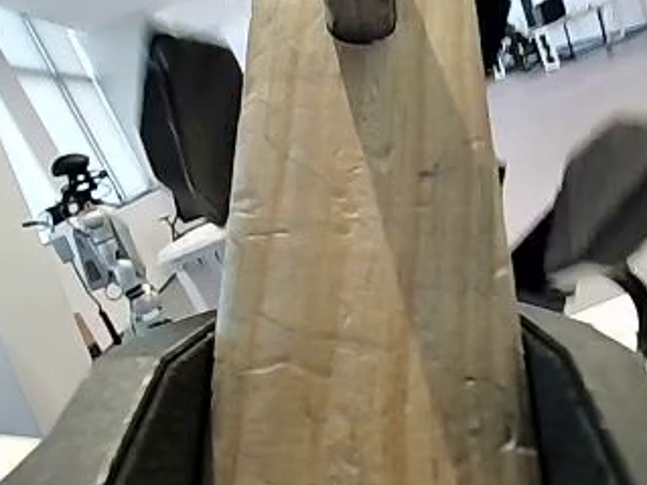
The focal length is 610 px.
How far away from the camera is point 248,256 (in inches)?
3.38

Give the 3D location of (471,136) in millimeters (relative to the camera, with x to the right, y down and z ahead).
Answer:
(21, -15, 88)

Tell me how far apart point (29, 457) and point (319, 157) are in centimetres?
5.2

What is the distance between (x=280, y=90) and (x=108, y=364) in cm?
4.7

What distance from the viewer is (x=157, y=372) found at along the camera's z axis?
0.233ft

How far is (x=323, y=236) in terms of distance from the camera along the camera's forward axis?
85 mm

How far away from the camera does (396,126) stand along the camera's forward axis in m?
0.090

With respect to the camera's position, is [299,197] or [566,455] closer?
[566,455]

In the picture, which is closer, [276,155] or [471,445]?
[471,445]

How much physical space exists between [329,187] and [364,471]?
0.039 meters

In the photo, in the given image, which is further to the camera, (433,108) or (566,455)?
(433,108)

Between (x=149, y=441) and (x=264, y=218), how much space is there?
3.5 centimetres

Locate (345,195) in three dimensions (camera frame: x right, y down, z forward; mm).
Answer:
(3, -6, 87)

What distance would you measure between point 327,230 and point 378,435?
1.12 inches

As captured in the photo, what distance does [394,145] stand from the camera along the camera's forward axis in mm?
89

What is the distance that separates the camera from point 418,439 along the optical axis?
72 mm

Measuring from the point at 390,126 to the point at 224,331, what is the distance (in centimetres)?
3.8

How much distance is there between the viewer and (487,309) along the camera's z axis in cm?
7.7

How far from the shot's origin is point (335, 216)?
0.086 metres

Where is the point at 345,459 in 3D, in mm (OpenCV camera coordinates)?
(3, 26, 72)

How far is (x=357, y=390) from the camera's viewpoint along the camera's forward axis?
0.248ft
